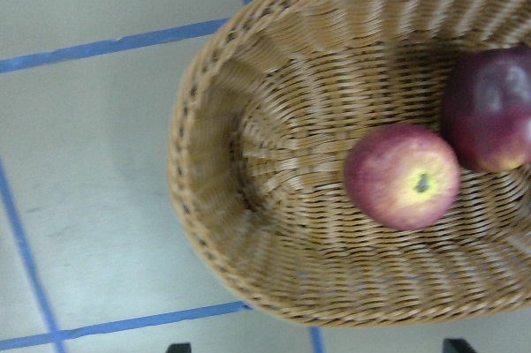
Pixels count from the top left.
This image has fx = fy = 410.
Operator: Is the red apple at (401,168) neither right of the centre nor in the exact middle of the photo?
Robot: No
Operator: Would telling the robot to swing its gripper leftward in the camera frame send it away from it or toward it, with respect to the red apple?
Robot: Away from it
